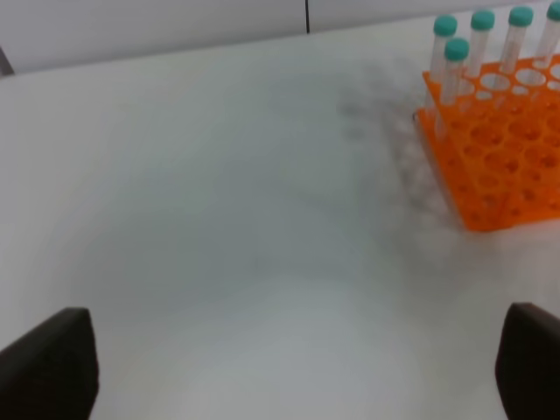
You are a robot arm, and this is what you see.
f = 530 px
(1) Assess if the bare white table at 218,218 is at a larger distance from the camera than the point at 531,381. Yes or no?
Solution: Yes.
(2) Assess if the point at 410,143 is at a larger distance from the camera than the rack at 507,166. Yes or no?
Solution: Yes.
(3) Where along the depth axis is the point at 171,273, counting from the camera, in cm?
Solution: Roughly 43.4 centimeters.
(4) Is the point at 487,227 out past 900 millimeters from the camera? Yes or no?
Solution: No.
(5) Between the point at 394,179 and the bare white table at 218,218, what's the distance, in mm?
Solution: Roughly 166 millimeters.
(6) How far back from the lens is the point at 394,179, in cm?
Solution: Roughly 49.6 centimeters.
